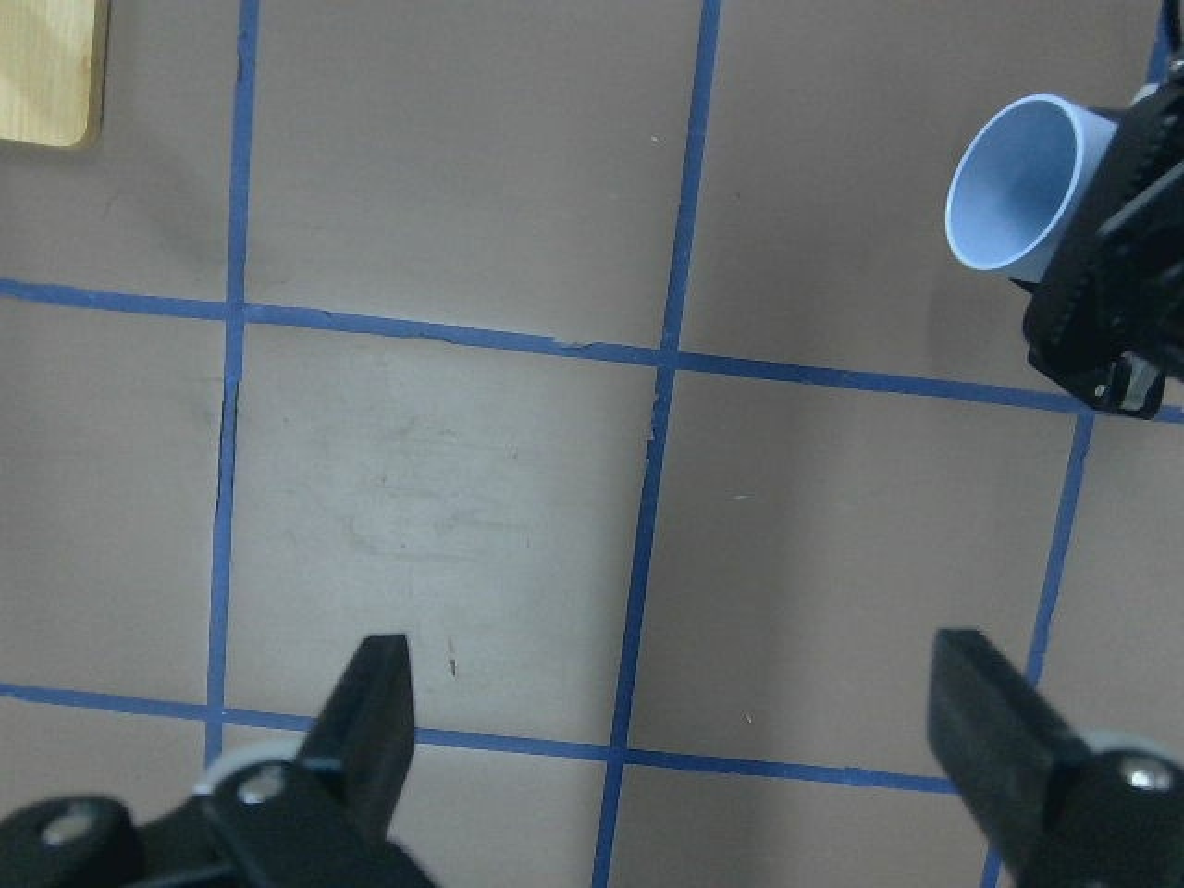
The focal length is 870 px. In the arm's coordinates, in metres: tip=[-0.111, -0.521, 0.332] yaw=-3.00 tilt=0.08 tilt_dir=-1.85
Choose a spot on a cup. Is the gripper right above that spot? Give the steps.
Cup: pixel (1025, 171)
Where the gripper would land: (621, 435)
Offset right in the picture ≈ 0.182 m
Offset up in the picture ≈ 0.126 m
Picture right, in the arm's axes = (cos(yaw), sin(yaw)) = (cos(-3.00), sin(-3.00)) = (-0.990, -0.141)
Picture up, in the arm's axes = (-sin(yaw), cos(yaw)) = (0.141, -0.990)
Move = offset right × picture right + offset up × picture up = 0.182 × (-0.990, -0.141) + 0.126 × (0.141, -0.990) = (-0.162, -0.150) m
Goal = tip + move = (-0.111, -0.521) + (-0.162, -0.150) = (-0.273, -0.671) m
Distance to move = √((-0.162)² + (-0.150)²) = 0.221 m
Lined up (within 0.02 m)? 0.221 ≥ 0.02, so no
